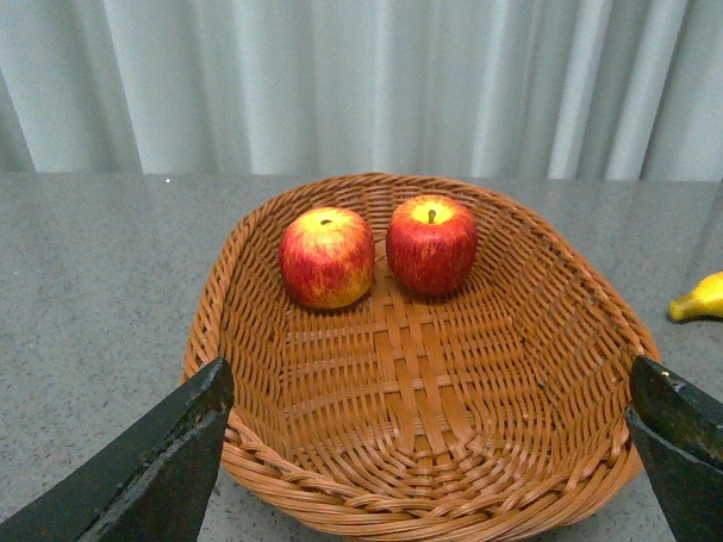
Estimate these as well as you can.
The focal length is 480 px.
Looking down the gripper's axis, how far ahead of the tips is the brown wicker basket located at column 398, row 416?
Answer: 11.0 cm forward.
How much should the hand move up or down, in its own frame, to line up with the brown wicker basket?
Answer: A correction of 13.8 cm down.
